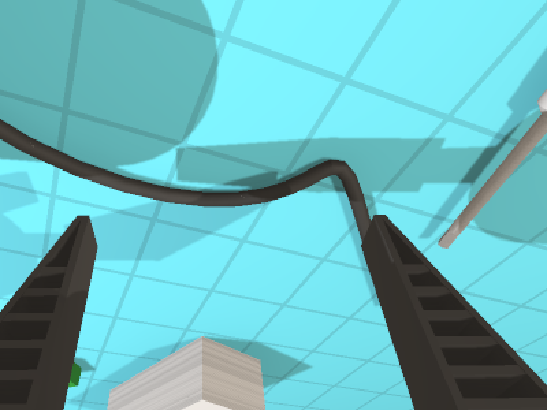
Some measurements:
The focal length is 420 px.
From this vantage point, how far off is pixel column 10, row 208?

The depth is 16.5 centimeters.

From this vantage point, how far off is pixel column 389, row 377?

The depth is 32.4 centimeters.

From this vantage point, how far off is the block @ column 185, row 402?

The depth is 23.8 centimeters.

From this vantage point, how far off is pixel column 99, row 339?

The depth is 24.8 centimeters.

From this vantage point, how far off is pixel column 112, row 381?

The depth is 29.0 centimeters.

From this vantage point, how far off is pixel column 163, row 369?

The depth is 26.7 centimeters.

